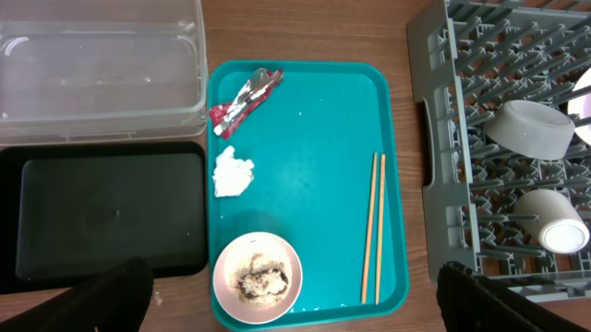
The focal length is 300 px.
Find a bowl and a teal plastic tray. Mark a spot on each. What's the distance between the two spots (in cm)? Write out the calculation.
Bowl: pixel (255, 243), depth ≈ 43.1 cm
Teal plastic tray: pixel (310, 136), depth ≈ 49.7 cm
Gap across the image ≈ 17.9 cm
Depth gap = 49.7 - 43.1 = 6.6 cm
Distance = √(gap across the image² + depth gap²) = √(17.9² + 6.6²) = 19.1 cm
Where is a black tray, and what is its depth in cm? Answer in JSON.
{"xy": [103, 202], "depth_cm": 43.1}
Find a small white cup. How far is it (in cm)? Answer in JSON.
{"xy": [559, 230], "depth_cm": 42.0}
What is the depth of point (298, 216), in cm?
47.4
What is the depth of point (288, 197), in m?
0.48
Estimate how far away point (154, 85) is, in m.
0.47
